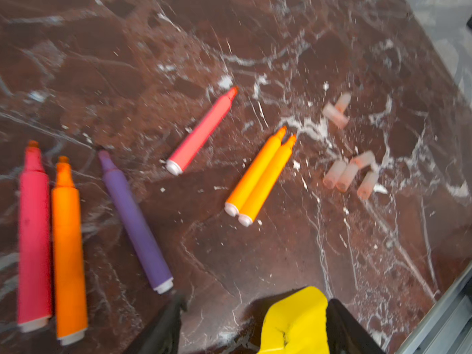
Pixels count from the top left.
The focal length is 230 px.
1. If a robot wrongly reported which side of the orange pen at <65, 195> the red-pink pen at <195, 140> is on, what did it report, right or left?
left
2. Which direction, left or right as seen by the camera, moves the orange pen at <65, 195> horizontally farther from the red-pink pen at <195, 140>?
left
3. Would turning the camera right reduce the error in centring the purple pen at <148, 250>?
no
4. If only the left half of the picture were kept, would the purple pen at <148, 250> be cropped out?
no
